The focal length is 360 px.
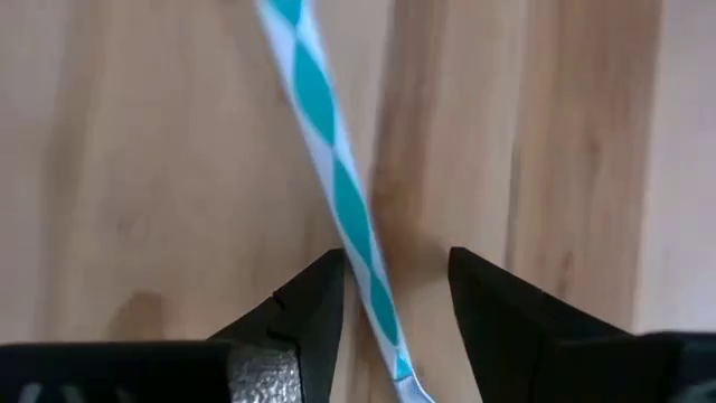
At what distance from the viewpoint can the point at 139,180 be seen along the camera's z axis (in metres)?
0.109

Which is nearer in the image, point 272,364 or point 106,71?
point 272,364

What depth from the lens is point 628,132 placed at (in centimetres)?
11.4

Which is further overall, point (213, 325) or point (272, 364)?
point (213, 325)

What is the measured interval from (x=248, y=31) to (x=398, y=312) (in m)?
0.098

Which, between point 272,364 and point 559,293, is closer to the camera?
point 272,364

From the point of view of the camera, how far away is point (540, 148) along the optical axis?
0.113 meters

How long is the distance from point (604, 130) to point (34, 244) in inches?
7.05

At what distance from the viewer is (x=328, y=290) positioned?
0.078 m

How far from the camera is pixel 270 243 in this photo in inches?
4.34

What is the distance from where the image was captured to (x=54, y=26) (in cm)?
10.9

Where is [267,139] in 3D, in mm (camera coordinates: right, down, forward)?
(-29, -19, 111)

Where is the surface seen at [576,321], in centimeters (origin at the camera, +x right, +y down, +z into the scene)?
(3.7, 2.1, 6.3)

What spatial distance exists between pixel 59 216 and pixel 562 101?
0.159 metres

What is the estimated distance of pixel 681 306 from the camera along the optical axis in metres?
0.114

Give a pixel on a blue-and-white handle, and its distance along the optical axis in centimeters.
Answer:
(335,168), 11.0 centimeters

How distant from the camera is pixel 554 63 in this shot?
114 mm
